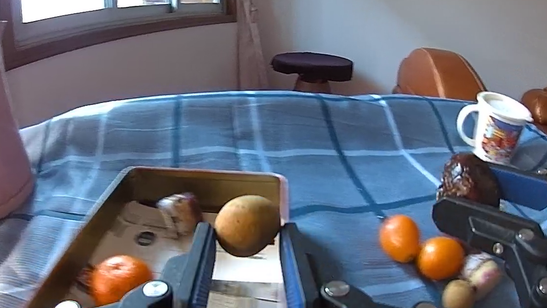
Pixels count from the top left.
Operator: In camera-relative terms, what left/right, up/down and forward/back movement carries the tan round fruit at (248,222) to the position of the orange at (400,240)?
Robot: 123 mm to the right / 42 mm down / 100 mm forward
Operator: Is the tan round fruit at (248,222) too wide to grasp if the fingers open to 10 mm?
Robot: yes
